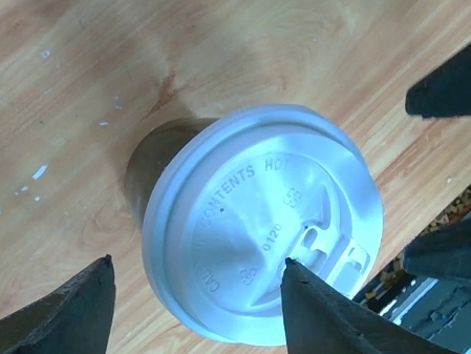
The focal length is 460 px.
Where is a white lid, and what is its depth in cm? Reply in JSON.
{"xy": [266, 194], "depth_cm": 14.7}
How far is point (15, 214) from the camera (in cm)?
21.9
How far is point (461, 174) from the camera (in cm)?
34.2
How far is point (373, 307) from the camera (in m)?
0.36
